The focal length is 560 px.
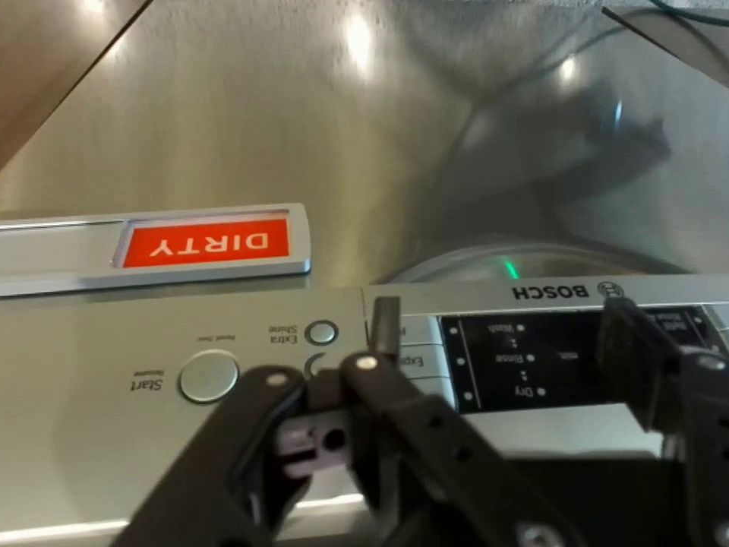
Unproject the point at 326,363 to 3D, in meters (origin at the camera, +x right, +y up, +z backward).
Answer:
(-0.014, -0.034, -0.211)

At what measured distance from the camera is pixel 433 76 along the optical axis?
50.5 cm

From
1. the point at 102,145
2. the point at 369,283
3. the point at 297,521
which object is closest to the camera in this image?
the point at 297,521

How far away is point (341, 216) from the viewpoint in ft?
1.010

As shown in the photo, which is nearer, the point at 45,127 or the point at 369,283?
the point at 369,283

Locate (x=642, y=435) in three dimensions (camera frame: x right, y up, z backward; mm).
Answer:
(100, -58, -194)

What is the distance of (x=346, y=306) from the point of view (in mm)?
232

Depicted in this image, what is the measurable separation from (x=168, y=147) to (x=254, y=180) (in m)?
0.075

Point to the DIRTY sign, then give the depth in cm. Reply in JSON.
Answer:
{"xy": [210, 243], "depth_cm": 27.7}

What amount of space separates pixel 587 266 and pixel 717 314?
0.206 ft

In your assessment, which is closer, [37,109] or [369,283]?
[369,283]

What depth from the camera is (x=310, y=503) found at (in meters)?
0.179

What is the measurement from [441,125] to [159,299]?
259 millimetres

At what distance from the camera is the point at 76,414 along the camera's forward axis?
19.9cm

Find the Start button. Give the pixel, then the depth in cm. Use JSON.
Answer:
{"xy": [208, 376], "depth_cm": 20.8}

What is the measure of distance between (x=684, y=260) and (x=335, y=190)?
0.646 feet

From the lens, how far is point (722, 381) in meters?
0.113

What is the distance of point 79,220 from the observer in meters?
0.285

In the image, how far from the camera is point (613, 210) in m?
0.327
